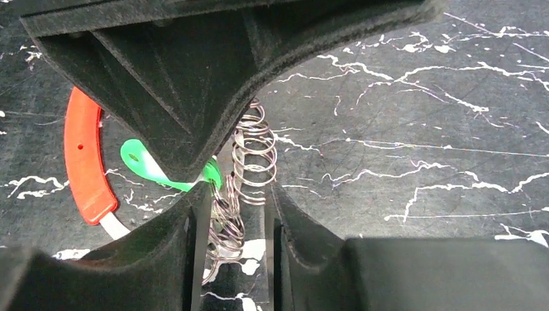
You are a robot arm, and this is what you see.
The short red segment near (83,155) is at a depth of 18.3 centimetres.
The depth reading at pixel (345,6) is 6.7 centimetres.
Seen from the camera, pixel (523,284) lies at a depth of 3.3 centimetres.
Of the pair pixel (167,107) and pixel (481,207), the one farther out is pixel (481,207).
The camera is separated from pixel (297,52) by 7.4 centimetres.
